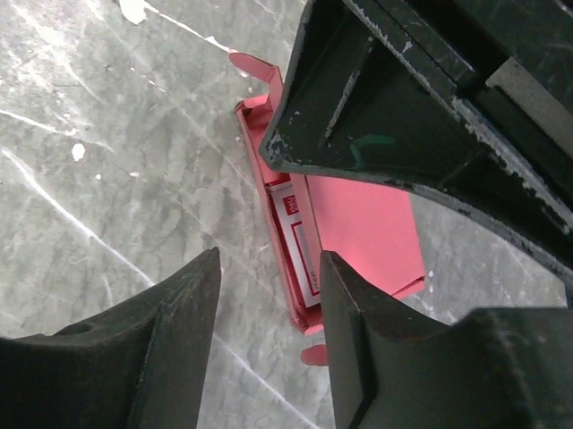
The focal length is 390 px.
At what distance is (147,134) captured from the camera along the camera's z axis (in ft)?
0.669

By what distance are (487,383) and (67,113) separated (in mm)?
212

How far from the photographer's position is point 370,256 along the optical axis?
7.74 inches

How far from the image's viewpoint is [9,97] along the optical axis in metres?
0.183

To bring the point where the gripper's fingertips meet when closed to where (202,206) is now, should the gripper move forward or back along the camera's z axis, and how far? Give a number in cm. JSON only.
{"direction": "forward", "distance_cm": 6.5}

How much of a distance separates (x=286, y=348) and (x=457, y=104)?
185mm

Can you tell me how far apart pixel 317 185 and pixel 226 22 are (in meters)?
0.111

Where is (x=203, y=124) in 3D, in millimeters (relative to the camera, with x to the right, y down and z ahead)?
(-46, -50, 213)

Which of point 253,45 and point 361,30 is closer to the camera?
point 361,30

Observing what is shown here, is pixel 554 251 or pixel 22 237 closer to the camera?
pixel 554 251

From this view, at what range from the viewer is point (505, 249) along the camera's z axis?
28.7 cm

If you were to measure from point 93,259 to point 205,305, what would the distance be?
10.3cm

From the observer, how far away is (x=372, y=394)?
0.065 metres

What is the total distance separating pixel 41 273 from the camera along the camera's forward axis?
0.624ft

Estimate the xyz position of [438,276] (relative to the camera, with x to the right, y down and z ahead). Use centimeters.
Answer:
(10.4, 4.3, 26.8)

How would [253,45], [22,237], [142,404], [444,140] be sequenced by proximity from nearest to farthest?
[142,404], [444,140], [22,237], [253,45]

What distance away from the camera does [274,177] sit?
0.689ft

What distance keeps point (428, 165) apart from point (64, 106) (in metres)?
0.176

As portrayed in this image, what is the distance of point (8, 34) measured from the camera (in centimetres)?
18.2

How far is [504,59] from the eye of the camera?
8.0 centimetres

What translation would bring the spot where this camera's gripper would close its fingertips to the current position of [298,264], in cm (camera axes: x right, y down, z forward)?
(1.3, 1.0, 6.5)

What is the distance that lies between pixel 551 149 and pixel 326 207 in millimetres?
110

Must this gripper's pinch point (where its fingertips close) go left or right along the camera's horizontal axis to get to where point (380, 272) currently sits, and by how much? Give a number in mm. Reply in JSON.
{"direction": "right", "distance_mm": 54}

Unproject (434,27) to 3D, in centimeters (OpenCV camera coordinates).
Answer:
(3.2, -4.1, 8.5)

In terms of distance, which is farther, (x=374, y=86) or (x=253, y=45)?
(x=253, y=45)

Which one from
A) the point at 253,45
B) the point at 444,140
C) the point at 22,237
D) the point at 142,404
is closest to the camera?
the point at 142,404

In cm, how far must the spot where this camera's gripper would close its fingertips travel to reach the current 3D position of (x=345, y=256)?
5.3
